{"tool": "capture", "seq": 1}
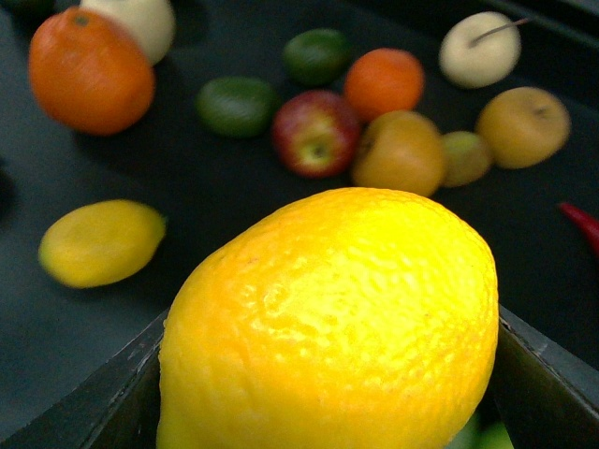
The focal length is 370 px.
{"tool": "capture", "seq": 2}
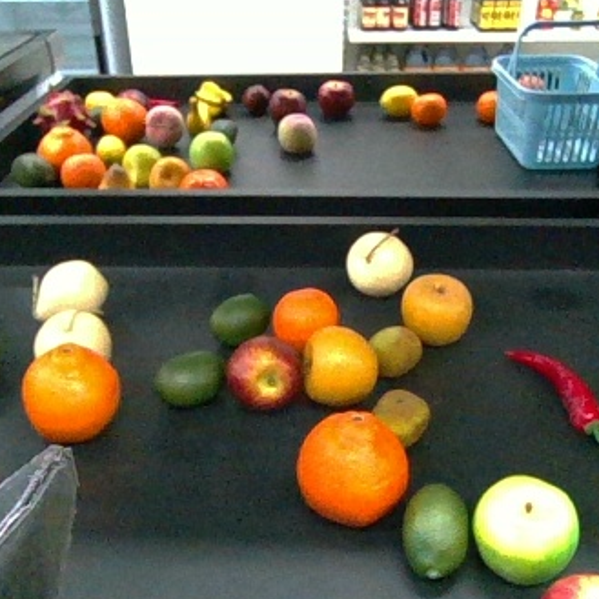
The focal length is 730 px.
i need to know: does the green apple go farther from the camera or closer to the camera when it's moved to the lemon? farther
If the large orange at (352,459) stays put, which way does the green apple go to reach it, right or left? left
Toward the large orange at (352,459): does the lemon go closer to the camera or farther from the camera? closer
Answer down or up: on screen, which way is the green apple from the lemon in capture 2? down
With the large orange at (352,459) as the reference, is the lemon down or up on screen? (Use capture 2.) up
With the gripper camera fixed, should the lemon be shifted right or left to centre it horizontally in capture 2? left
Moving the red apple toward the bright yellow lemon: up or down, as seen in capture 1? down
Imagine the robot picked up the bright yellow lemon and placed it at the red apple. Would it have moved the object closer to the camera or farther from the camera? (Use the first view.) farther
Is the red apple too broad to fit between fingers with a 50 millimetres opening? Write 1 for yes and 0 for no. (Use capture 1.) 1
